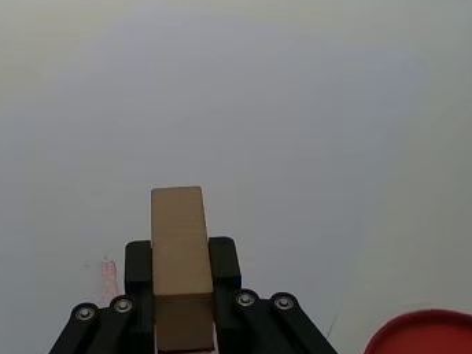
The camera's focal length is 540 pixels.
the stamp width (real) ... 17 mm
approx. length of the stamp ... 52 mm
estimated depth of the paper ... 306 mm
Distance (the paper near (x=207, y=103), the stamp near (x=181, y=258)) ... 150 mm
